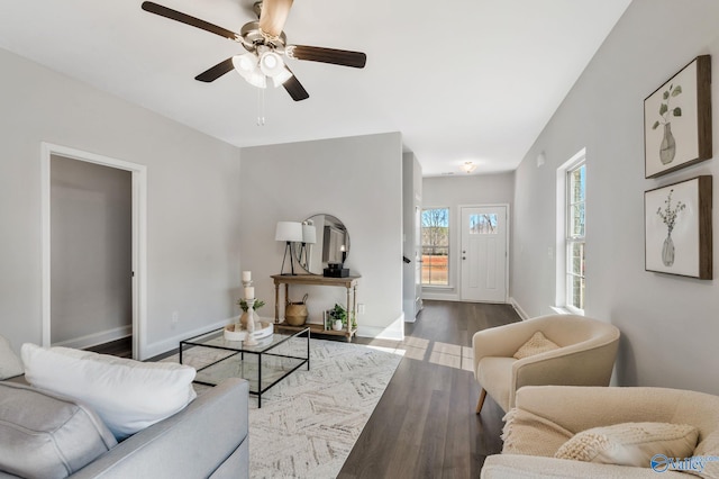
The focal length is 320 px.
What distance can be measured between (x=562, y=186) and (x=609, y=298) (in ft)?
5.05

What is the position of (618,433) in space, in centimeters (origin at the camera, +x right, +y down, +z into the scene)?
(73, 54, 90)

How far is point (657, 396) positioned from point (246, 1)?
262 cm

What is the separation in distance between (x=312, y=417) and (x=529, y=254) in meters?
3.78

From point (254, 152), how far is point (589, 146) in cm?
393

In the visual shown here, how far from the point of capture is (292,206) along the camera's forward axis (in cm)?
440

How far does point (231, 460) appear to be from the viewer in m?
1.26

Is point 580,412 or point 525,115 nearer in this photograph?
point 580,412

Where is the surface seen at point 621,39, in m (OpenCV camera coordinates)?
(1.53, -1.16, 1.86)

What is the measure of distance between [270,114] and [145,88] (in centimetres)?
111

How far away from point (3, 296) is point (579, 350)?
12.1ft

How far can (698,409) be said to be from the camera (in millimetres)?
1027

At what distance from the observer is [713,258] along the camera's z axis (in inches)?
46.3

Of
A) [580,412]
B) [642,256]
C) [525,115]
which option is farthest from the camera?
[525,115]

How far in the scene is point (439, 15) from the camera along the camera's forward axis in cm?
189

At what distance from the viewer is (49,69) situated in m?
2.54

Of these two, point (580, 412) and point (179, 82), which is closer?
point (580, 412)

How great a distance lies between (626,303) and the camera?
181cm

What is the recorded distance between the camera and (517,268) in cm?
566

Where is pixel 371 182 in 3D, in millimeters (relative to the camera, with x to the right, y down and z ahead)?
(149, -717, 4051)

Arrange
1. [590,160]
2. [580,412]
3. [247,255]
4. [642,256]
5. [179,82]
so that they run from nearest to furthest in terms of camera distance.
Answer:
[580,412] < [642,256] < [590,160] < [179,82] < [247,255]

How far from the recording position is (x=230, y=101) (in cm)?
312

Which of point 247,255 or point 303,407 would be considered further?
point 247,255
